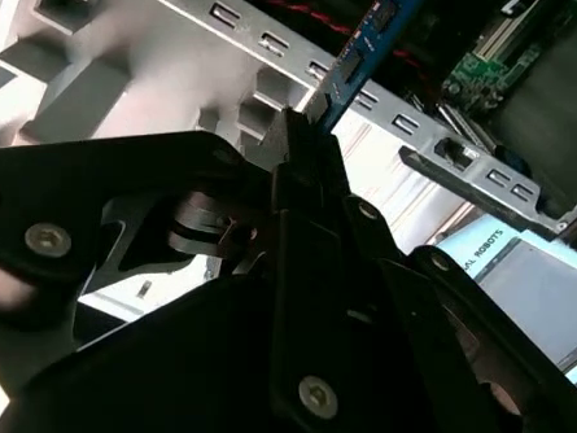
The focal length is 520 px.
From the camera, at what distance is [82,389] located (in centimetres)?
6.1

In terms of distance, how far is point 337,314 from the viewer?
8.5cm

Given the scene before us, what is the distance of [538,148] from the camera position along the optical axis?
332 millimetres

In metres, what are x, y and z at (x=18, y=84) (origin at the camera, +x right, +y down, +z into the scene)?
(-0.203, -0.099, 0.370)

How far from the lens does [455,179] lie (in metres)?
0.259

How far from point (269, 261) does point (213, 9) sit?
132 millimetres

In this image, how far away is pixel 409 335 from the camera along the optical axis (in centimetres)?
8.7

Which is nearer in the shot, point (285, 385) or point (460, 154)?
point (285, 385)

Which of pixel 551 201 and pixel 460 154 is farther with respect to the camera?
pixel 551 201

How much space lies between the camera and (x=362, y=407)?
0.072m

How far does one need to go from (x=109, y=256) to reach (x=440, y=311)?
6.3cm

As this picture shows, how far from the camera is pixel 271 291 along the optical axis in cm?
8.6

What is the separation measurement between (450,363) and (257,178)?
0.207ft

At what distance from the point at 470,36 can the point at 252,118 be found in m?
0.154

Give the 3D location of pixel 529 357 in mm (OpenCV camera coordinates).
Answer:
(48, 28, 107)

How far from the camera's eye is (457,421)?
0.075 m

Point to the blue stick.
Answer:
(385, 12)

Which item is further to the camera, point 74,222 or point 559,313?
point 559,313
